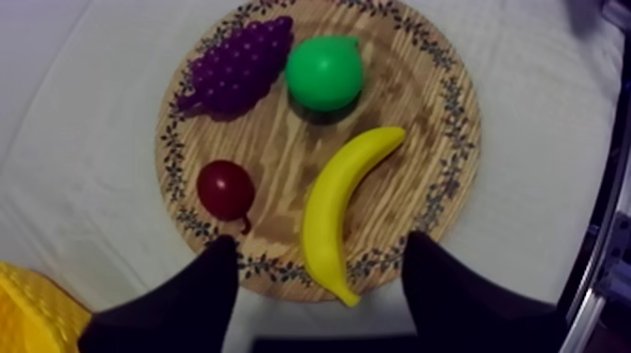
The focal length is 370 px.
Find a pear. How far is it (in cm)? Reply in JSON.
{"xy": [324, 70], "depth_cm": 30.2}
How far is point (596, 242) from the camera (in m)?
0.278
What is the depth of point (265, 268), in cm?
32.8
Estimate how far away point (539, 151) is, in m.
0.310
